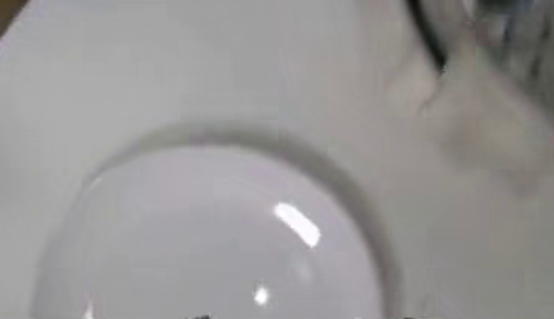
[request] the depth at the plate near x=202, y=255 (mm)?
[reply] 456 mm
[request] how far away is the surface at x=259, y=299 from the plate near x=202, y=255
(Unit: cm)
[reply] 7 cm
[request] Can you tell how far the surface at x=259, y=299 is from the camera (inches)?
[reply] 18 in
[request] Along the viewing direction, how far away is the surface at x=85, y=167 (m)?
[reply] 0.46 m
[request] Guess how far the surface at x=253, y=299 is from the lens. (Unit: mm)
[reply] 459 mm
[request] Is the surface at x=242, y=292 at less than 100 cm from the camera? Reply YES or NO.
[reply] YES
